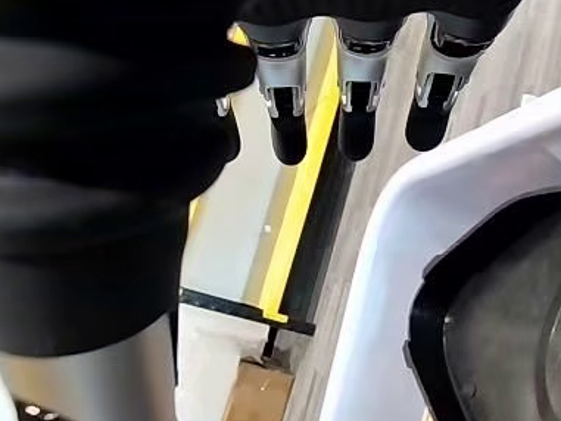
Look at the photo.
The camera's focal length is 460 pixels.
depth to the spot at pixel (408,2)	8.1 cm
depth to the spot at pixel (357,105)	16.9 cm
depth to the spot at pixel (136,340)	6.8 cm
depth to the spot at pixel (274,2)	8.1 cm
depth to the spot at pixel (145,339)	6.9 cm
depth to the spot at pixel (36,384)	6.7 cm
